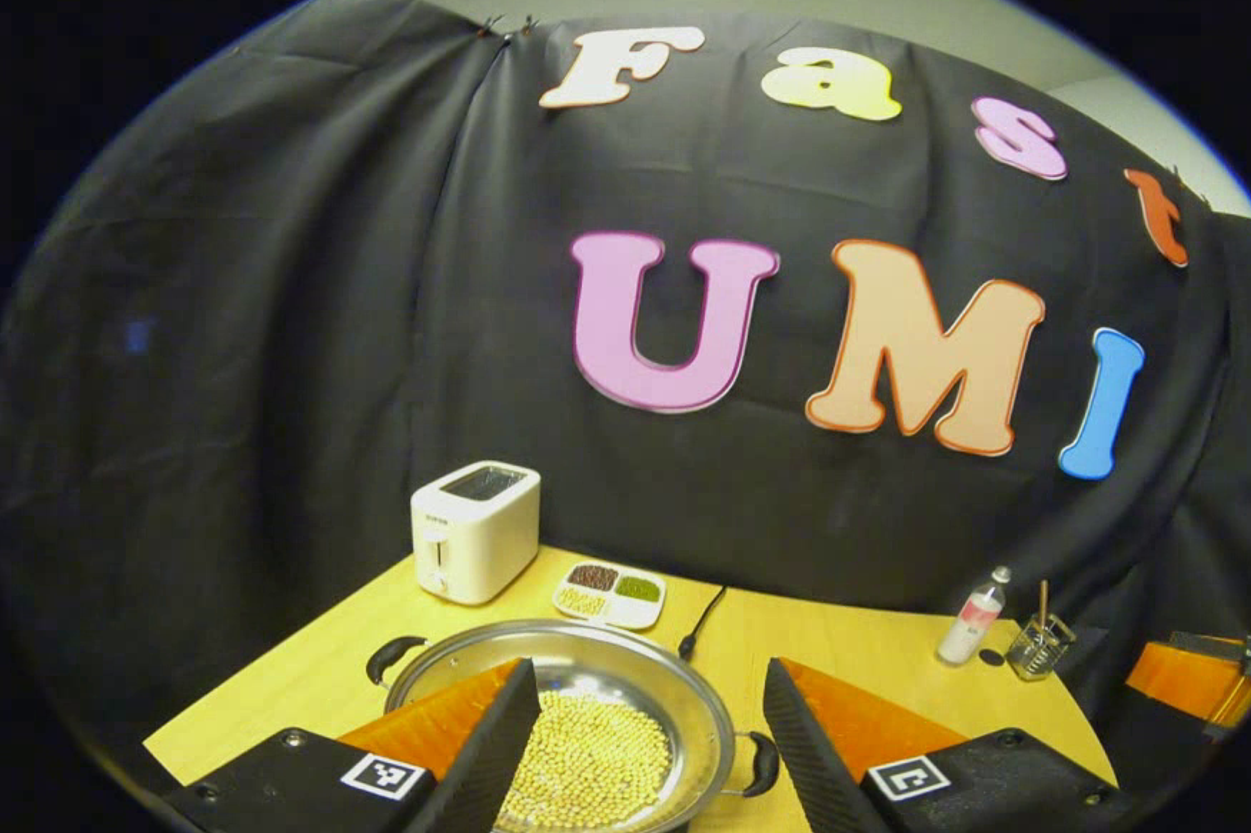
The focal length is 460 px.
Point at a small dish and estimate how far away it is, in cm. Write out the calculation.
Location: (611, 595)
Edge pixels: (558, 584), (663, 605)
Size in pixels = √((663 − 558)² + (605 − 584)²) = 107 px
True size ≈ 15.4 cm
Depth = focal length × true size ÷ size in pixels = 460 × 15.4 ÷ 107 = 66.2 cm
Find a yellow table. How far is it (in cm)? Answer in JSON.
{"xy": [852, 630], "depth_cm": 61.7}
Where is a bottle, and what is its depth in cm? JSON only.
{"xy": [974, 616], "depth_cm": 49.0}
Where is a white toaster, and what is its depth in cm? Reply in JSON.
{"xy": [475, 527], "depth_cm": 52.0}
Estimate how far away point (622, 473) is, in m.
0.694
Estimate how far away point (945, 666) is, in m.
0.525
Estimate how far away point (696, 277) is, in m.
0.573
